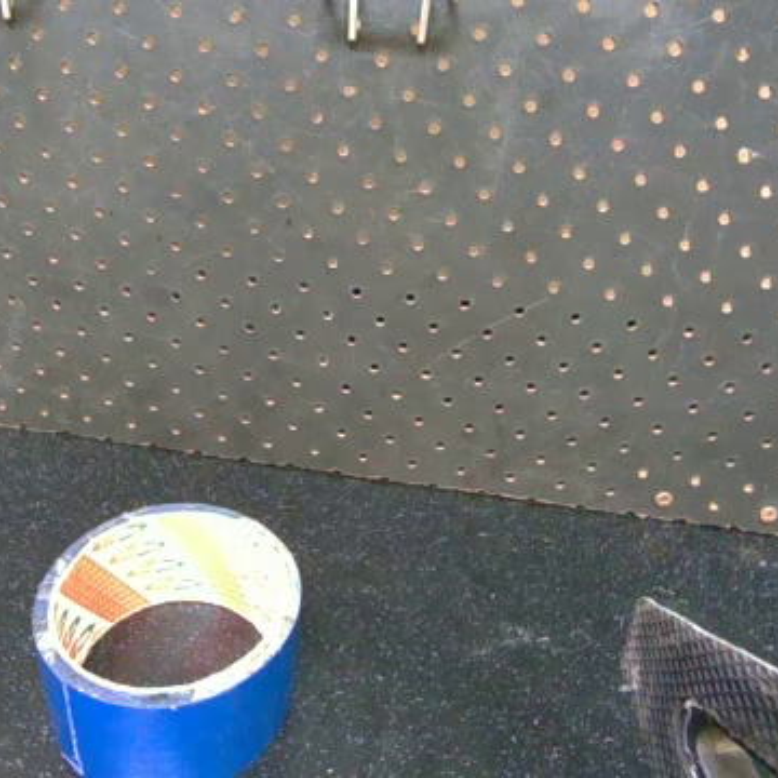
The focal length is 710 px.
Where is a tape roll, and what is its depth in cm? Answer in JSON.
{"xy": [169, 593], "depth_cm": 29.0}
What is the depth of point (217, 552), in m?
0.278
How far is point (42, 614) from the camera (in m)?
0.222
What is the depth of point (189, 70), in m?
0.308
